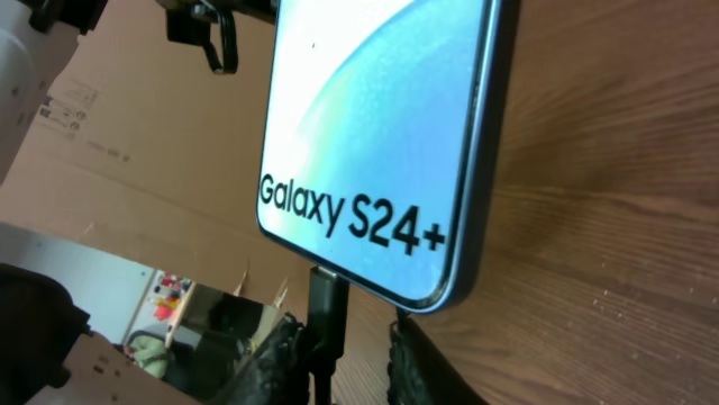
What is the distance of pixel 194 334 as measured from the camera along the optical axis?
3.362m

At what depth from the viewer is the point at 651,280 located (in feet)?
0.874

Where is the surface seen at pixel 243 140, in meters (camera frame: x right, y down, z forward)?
(-0.262, -0.141, 0.846)

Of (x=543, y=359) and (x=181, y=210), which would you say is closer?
(x=543, y=359)

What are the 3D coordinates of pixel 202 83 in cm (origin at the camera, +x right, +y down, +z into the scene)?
(-33.9, -25.8, 80.2)

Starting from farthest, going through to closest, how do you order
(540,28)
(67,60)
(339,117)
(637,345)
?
(540,28) > (637,345) > (67,60) > (339,117)

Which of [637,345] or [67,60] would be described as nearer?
[67,60]

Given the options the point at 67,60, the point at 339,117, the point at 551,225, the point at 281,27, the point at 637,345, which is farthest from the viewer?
the point at 551,225

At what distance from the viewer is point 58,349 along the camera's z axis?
0.241 m

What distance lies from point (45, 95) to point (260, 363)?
243 millimetres

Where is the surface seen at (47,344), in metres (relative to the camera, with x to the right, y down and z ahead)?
(-0.201, 0.094, 0.236)

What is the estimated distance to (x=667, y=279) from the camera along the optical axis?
0.847 ft

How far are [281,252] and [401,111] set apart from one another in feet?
2.853

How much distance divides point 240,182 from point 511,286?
65.7cm

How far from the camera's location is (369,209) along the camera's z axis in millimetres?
75

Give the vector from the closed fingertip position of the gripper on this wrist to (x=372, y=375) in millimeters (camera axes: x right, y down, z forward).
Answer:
(22, 203, 401)

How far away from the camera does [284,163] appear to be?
10.1 cm

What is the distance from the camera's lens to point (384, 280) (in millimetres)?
70

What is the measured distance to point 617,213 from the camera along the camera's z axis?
0.306m

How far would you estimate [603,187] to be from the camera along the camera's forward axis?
0.325 m

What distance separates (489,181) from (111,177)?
86.4 cm

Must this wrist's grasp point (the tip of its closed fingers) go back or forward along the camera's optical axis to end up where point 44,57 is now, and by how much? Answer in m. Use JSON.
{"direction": "forward", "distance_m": 0.102}

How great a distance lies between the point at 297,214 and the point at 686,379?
0.934 feet

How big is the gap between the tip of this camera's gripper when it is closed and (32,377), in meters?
0.245

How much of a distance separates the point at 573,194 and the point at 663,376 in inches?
6.45

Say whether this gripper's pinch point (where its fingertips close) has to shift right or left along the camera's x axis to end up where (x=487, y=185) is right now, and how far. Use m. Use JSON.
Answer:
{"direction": "right", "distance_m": 0.022}

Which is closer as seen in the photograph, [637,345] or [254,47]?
[637,345]
